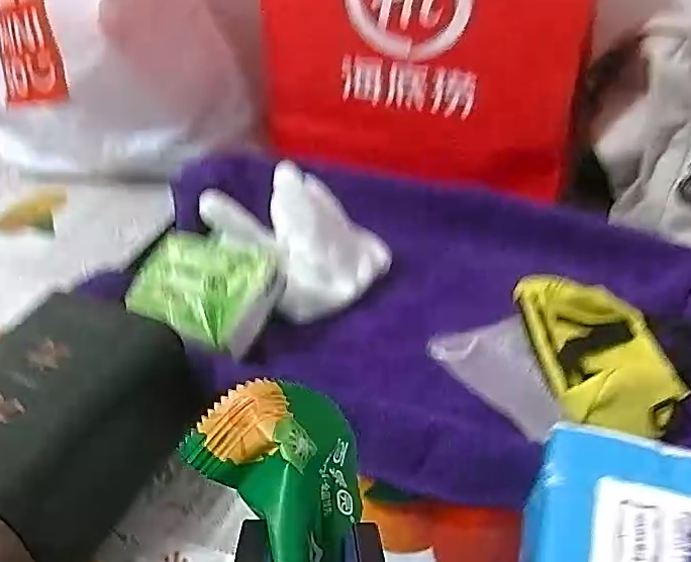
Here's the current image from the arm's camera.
The spot at pixel column 319, row 43 lies at roughly 43 centimetres from the camera.
The spot at pixel column 610, row 378 lies at roughly 26 centimetres from the camera.
The camera's distance to the spot at pixel column 434, row 533 comes out to 24 centimetres.
The depth at the spot at pixel column 554, row 265 is 39 centimetres.
The picture puts the spot at pixel column 673, row 194 at a depth of 37 centimetres.
The estimated depth of the spot at pixel column 102, row 29 from the camera is 38 centimetres.
